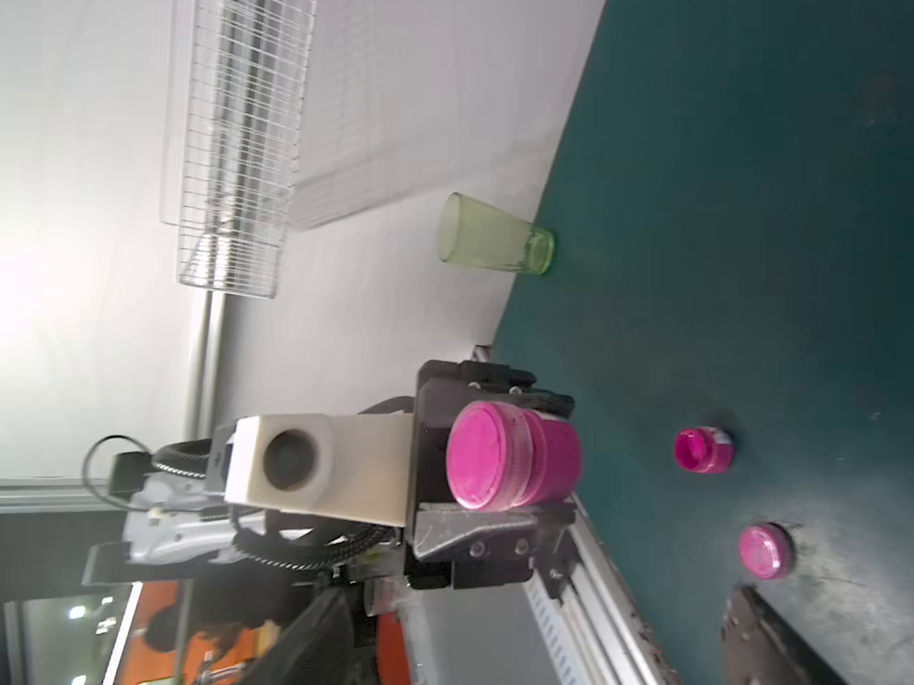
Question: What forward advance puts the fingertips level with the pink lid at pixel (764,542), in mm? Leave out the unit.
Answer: 175

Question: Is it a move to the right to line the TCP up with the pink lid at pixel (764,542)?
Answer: yes

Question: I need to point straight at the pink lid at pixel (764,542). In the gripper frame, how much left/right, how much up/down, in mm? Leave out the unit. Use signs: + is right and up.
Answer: (161, -170)

